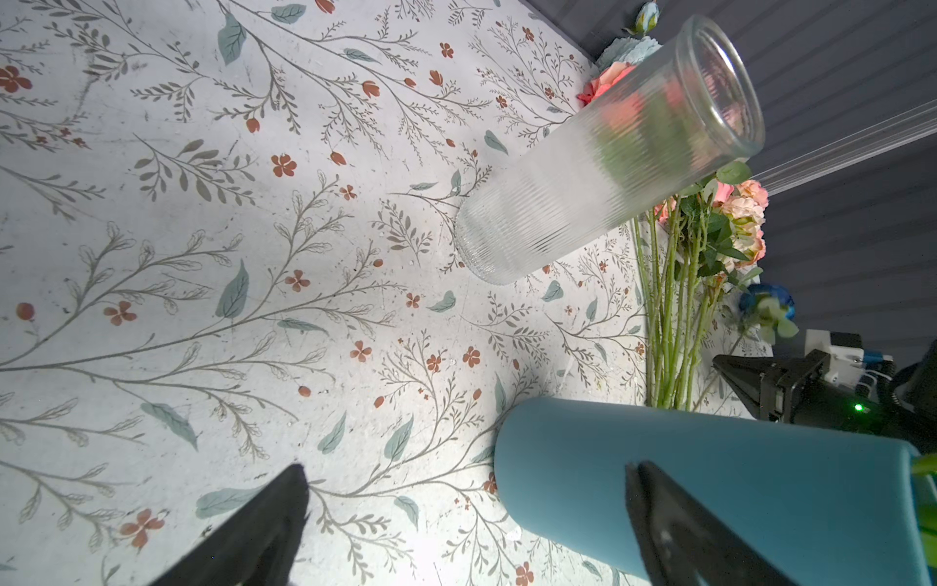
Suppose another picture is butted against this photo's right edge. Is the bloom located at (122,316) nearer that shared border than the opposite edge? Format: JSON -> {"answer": "no"}
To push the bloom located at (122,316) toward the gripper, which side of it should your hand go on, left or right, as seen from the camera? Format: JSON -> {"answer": "left"}
